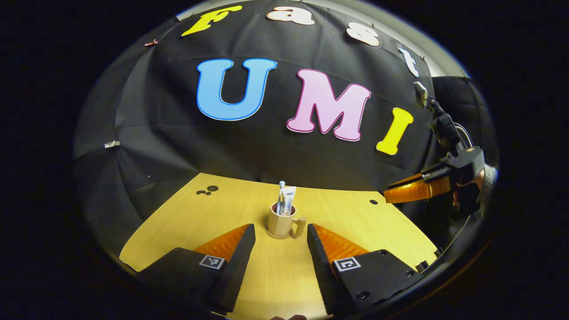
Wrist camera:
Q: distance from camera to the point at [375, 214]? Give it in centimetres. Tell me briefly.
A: Looks like 56.1 cm.
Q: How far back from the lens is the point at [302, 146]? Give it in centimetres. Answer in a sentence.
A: I'd estimate 61.3 cm.
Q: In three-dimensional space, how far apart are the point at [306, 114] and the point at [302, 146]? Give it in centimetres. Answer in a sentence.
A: They're about 15.9 cm apart.
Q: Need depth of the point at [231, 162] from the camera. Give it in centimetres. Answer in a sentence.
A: The depth is 64.4 cm.
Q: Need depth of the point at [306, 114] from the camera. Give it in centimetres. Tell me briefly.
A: Estimated at 54.2 cm.
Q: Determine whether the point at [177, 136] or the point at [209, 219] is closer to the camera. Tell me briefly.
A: The point at [209, 219], by the look of it.
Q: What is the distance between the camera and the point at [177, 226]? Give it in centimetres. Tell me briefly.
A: Looks like 30.7 cm.
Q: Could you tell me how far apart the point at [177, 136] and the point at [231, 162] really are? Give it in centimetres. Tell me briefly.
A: ~30.8 cm
